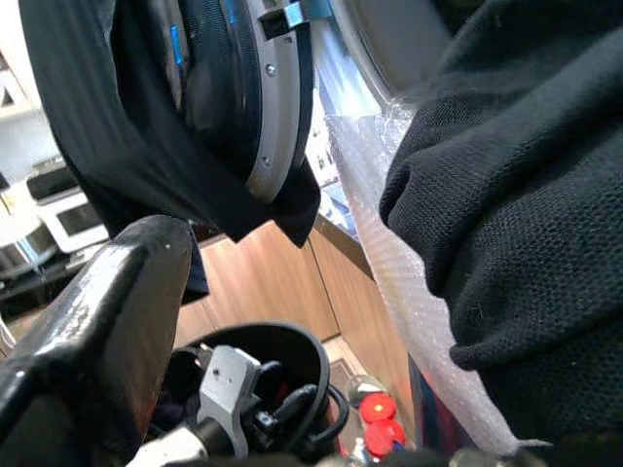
Query: Let me know the depth of pixel 477,364.
Result: 7.9cm
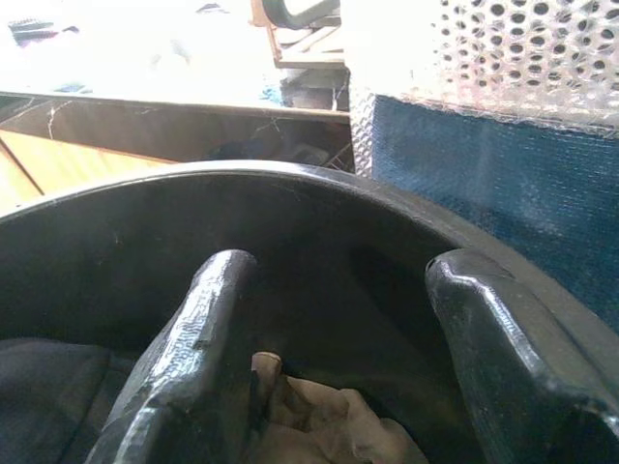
Query: Let me know the depth of pixel 428,245.
Result: 12.6cm
